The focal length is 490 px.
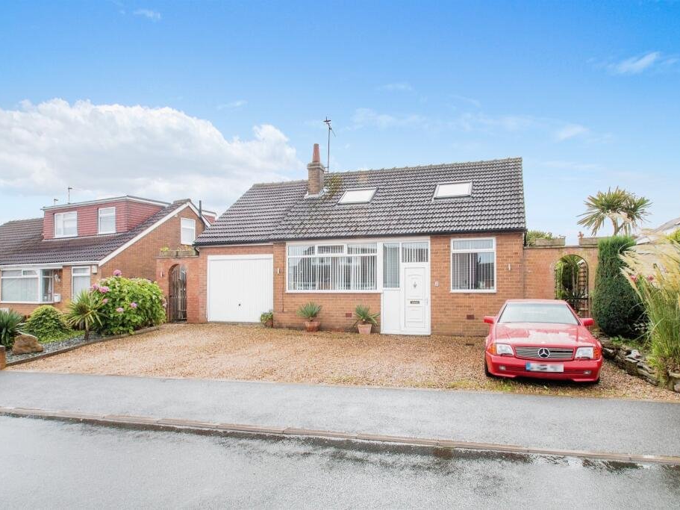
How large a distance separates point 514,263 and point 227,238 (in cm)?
980

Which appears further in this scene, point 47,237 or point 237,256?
point 47,237

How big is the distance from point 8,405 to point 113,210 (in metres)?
18.3

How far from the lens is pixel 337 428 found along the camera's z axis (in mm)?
5977

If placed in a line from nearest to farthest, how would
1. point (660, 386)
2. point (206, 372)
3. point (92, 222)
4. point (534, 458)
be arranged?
point (534, 458) < point (660, 386) < point (206, 372) < point (92, 222)

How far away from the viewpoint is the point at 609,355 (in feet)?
32.9

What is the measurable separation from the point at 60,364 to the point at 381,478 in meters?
9.33

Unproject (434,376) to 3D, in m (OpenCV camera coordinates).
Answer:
(1.70, 2.20, 8.77)

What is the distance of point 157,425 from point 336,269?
31.3 ft

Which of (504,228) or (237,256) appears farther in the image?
(237,256)

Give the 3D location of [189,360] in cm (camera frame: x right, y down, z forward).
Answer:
(-338, 236, 1096)

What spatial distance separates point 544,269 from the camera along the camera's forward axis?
13.7 meters

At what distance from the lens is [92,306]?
14.3 m

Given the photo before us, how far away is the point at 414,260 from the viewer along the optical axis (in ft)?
47.8

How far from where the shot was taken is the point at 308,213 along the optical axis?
664 inches

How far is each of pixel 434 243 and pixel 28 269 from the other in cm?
2082

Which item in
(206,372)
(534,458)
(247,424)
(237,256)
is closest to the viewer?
(534,458)

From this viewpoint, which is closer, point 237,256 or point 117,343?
point 117,343

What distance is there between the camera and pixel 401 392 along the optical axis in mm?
7683

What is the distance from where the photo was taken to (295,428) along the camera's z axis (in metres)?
5.96

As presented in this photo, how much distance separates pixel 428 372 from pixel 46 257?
22.0 metres

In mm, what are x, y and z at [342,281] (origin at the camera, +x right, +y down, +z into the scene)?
(101, 824, 15359)

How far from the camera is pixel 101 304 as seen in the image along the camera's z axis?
47.4ft
